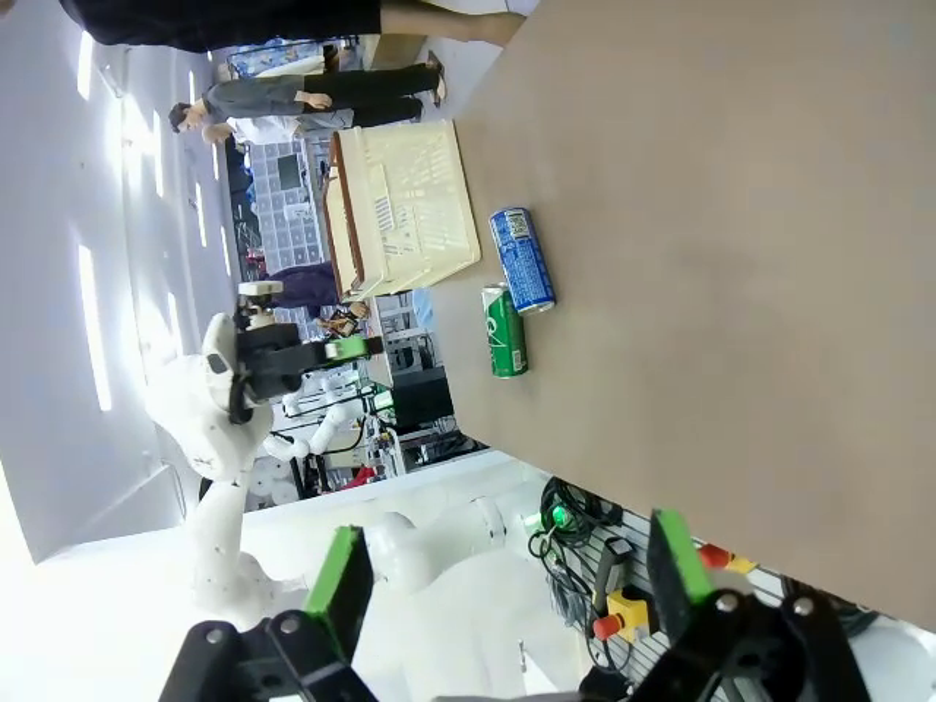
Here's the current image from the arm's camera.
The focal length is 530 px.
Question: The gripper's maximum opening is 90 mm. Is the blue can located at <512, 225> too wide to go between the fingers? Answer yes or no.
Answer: no

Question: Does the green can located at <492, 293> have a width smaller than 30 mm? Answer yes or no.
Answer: no

